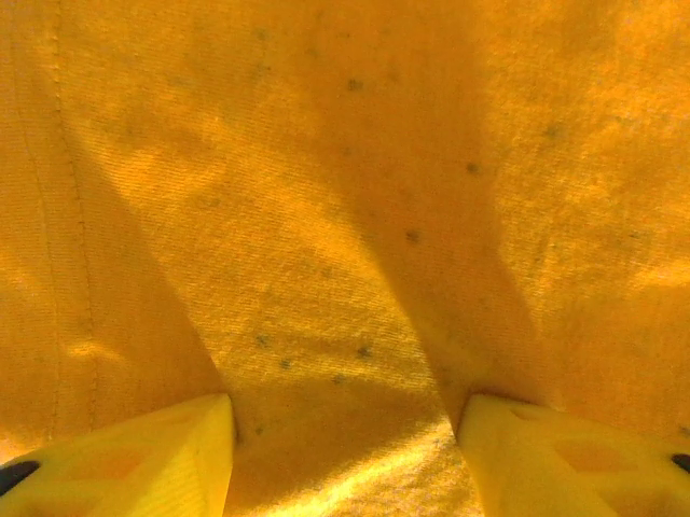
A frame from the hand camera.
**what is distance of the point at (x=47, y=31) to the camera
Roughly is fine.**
Roughly 3 in.

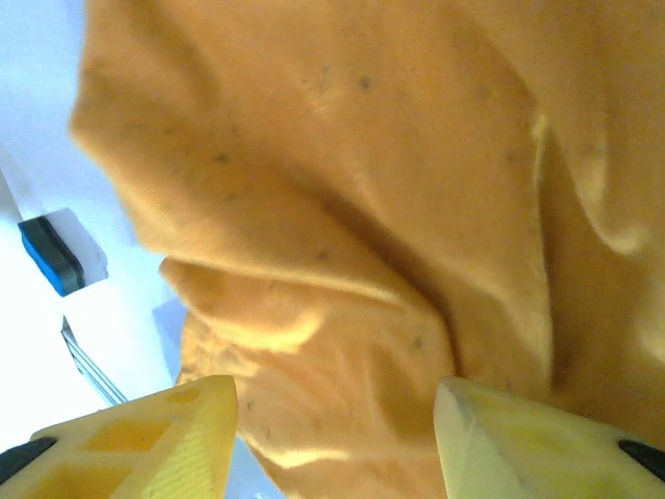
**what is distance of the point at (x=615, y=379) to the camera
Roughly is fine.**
Roughly 3 in.

